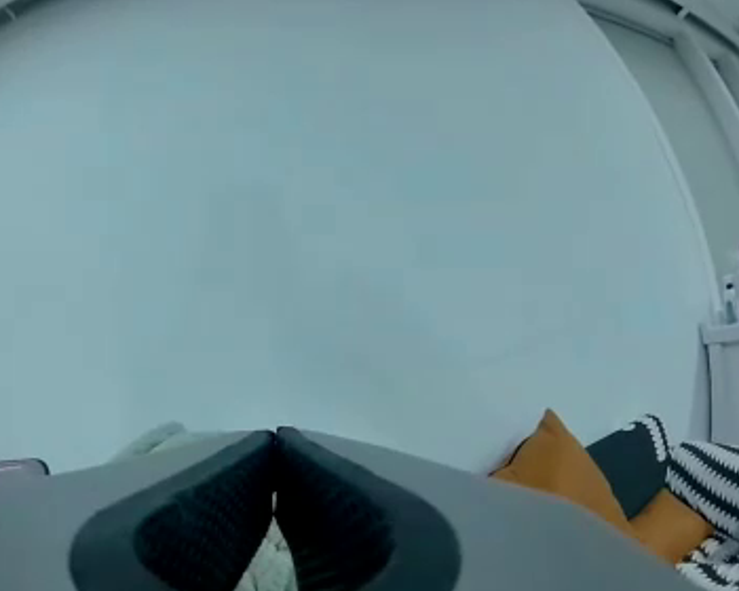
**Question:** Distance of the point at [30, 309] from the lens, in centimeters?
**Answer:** ~53.1 centimeters.

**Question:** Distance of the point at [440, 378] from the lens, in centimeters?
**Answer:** ~72.7 centimeters.

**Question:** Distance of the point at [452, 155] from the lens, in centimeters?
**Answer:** ~83.6 centimeters.

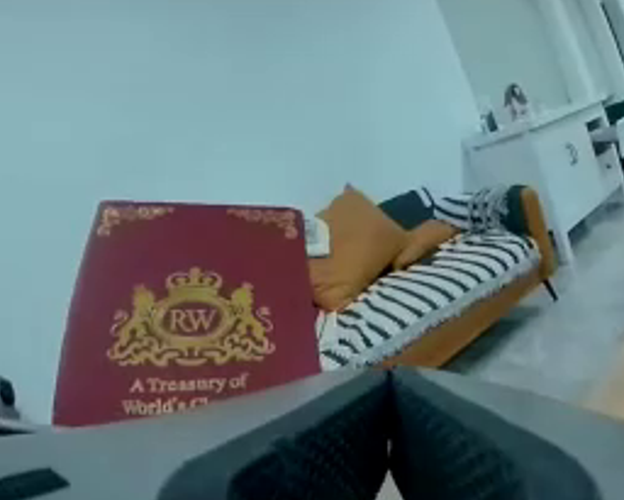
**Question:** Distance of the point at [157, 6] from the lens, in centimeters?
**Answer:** ~147.6 centimeters.

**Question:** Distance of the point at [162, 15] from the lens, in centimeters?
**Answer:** ~148.5 centimeters.

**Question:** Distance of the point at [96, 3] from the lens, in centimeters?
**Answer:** ~138.7 centimeters.

